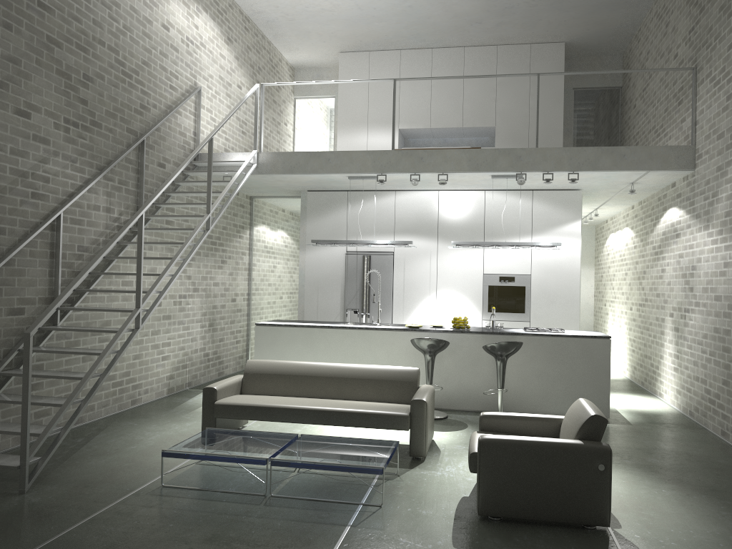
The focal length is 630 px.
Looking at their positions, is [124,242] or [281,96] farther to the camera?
[281,96]

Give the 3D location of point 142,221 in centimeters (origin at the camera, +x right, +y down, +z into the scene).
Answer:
(-207, -49, 586)

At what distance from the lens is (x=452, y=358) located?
25.5 feet

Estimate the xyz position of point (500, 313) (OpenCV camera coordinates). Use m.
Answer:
(2.03, 0.59, 9.53)

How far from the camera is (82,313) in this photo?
21.3ft

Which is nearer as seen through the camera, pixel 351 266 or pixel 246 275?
pixel 351 266

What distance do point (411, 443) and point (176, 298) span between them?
169 inches

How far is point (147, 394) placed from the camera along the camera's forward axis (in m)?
7.77

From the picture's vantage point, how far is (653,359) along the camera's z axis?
9370 millimetres

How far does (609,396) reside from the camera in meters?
7.42

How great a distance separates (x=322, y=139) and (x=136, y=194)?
6.34 metres

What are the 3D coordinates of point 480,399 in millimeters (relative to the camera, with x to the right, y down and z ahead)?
(1393, 1523, 7697)

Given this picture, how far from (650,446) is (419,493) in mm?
2870

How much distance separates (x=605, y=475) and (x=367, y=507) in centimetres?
157

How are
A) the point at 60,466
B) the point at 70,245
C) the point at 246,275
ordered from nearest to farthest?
1. the point at 60,466
2. the point at 70,245
3. the point at 246,275

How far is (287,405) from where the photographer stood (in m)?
5.69

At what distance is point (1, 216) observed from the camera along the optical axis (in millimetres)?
5382

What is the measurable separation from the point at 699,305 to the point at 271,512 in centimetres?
568

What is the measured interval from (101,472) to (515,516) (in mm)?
3155

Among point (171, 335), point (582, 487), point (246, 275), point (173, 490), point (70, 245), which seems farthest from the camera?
point (246, 275)

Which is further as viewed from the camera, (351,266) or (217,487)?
(351,266)

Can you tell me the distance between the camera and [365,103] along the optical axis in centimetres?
1216

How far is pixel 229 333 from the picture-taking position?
403 inches
